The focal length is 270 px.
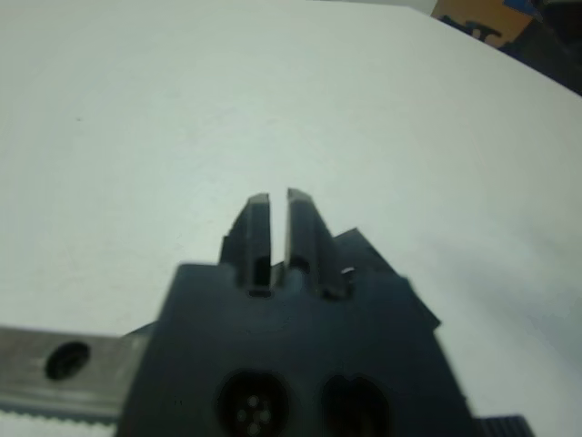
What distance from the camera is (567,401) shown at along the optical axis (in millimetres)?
112

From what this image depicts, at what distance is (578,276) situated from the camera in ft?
0.533

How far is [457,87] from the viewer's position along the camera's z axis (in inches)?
12.11

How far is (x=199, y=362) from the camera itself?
0.139 feet

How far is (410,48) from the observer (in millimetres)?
361
